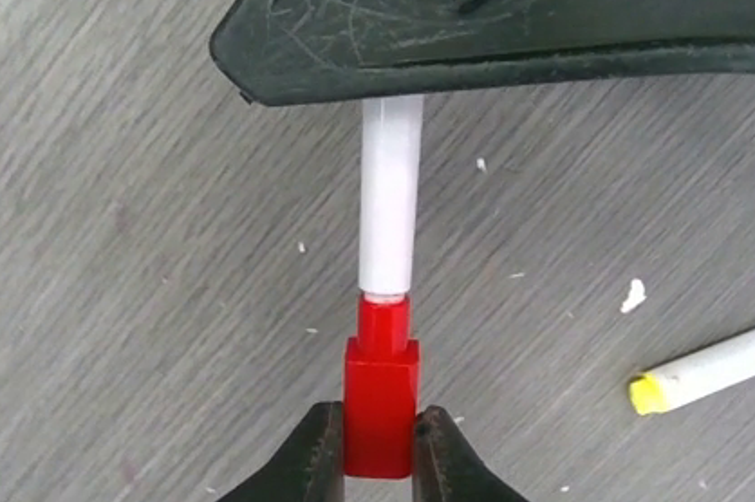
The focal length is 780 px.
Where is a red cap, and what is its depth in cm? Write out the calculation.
Position in the image: (380, 351)
Endpoints: (346, 386), (416, 389)
Span in the image = √((416 − 346)² + (389 − 386)²) = 70 px
Physical span ≈ 1.2 cm
Distance from the camera = focal length × physical span ÷ span in the image = 780 × 1.2 ÷ 70 = 13.4 cm
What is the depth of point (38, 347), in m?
0.192
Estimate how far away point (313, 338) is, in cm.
20.8
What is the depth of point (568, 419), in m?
0.239
